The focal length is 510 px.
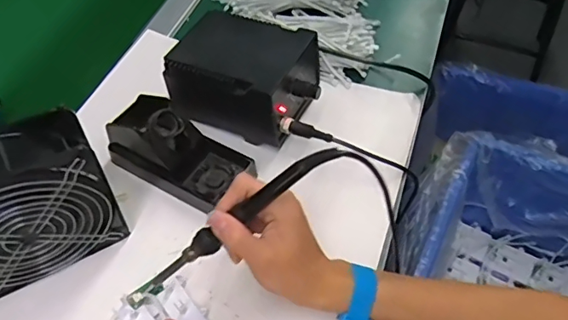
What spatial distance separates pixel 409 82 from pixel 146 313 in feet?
1.338

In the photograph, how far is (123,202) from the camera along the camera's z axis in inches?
20.83

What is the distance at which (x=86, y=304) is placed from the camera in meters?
0.480

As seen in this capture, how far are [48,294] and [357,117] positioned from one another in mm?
387

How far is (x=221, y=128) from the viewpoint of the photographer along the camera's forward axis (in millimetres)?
586

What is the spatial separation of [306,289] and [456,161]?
43.7 centimetres

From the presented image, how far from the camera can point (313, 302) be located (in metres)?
0.424

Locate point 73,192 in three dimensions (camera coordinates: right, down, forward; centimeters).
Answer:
(-17.2, 2.7, 42.1)

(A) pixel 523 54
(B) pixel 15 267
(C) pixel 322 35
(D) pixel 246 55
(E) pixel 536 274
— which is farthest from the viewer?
(A) pixel 523 54

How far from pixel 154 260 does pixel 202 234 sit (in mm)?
115

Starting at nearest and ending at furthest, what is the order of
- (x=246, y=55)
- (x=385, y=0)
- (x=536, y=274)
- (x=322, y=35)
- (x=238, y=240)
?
(x=238, y=240) < (x=246, y=55) < (x=322, y=35) < (x=385, y=0) < (x=536, y=274)

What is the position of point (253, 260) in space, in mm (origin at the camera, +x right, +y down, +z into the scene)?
(-24, 80, 406)

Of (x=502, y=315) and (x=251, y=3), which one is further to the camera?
(x=251, y=3)

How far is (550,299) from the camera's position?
16.39 inches

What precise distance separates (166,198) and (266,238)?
6.77 inches

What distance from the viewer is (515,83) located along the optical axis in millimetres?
1190

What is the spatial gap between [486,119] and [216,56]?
3.171ft

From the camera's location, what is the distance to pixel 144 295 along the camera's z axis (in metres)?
0.456

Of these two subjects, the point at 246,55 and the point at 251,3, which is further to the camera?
the point at 251,3

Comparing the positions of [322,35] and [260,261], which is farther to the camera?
[322,35]

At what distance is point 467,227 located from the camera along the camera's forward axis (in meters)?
0.913

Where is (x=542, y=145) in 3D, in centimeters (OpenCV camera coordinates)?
(63.7, -3.5, 124.6)

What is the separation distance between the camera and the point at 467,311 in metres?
0.422
